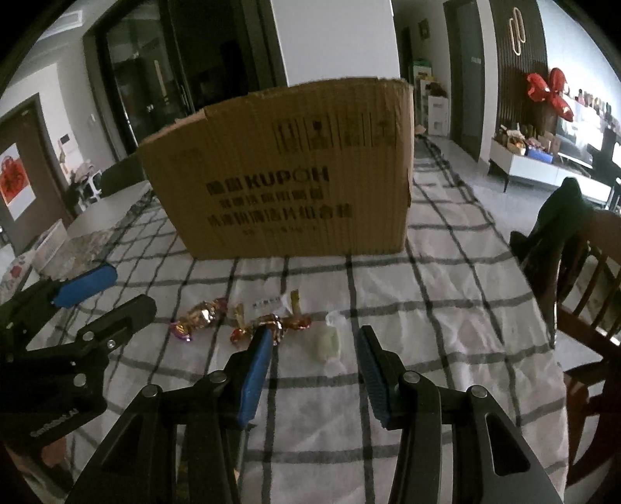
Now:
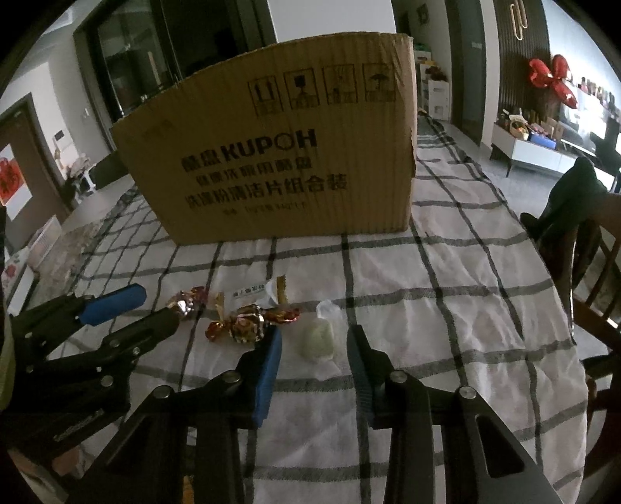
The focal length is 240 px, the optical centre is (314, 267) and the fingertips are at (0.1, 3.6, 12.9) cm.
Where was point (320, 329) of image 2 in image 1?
[329, 335]
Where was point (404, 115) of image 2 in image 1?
[403, 157]
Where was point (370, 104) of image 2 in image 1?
[374, 147]
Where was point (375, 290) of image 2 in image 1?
[374, 303]
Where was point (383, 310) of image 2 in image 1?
[382, 319]
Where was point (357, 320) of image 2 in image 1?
[360, 328]
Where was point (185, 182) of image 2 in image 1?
[208, 204]
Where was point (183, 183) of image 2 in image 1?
[206, 205]
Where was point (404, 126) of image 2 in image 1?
[402, 166]
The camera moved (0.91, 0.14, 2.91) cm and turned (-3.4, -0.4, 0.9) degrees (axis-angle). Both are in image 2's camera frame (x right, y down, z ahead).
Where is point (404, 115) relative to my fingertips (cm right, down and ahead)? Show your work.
Match in image 1: (403, 157)
Lens distortion: too large to triangulate
Estimated depth: about 11.2 cm
Right of the camera: about 5.3 cm
Down from the camera: about -8.8 cm
Offset = (right, down, depth) - fingertips = (5.3, -8.8, 11.2) - (0.1, 3.6, 12.9) = (5.2, -12.4, -1.7) cm
Between the fingers? no
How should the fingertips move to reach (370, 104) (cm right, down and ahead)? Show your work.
Match in image 1: (374, 147)
Lens distortion: too large to triangulate
Estimated depth: about 11.0 cm
Right of the camera: about 3.1 cm
Down from the camera: about -9.2 cm
Offset = (right, down, depth) - fingertips = (3.1, -9.2, 11.0) - (0.1, 3.6, 12.9) = (3.0, -12.8, -1.9) cm
Between the fingers? no
